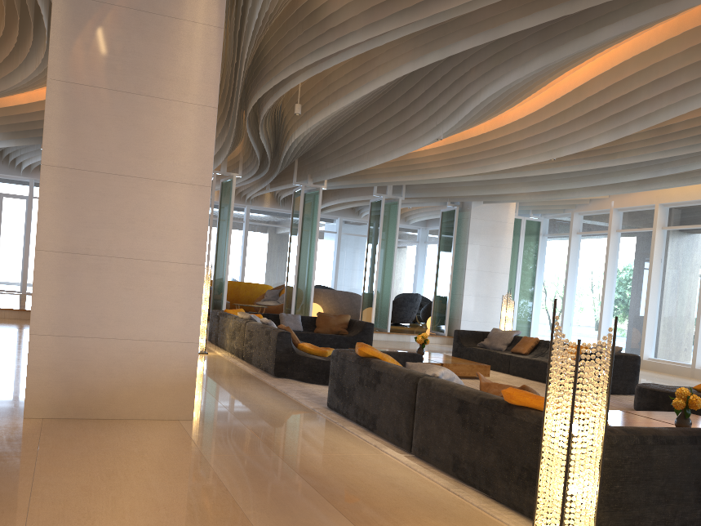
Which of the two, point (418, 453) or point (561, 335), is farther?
point (418, 453)

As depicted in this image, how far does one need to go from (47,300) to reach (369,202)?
15.1 metres

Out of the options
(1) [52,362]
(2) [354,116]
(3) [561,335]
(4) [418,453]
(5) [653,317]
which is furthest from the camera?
(5) [653,317]

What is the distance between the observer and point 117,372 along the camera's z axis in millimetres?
5561

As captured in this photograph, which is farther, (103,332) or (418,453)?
(103,332)

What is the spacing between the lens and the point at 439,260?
18.6 metres

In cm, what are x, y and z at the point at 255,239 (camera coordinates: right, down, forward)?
(-309, -74, 2358)

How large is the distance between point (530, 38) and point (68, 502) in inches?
235

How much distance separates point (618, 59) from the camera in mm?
8247

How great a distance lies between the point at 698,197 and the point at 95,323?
12.6m

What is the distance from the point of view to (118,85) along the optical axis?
18.3 ft

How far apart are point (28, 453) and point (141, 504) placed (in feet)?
3.94

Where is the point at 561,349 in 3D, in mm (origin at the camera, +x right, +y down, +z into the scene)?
(866, 357, 2953)

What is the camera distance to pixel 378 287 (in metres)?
17.9

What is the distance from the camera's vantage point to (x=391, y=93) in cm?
1082

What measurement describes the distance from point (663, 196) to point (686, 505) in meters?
12.9

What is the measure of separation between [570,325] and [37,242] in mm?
14784

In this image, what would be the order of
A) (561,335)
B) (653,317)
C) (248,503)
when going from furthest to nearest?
(653,317) > (248,503) > (561,335)

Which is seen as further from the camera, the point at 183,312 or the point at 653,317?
the point at 653,317

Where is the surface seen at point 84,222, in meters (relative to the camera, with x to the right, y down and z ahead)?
(-2.00, -0.30, 5.49)

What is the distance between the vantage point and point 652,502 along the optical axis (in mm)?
3493

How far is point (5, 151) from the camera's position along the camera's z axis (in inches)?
736

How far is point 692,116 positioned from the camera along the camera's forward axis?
9.84 metres
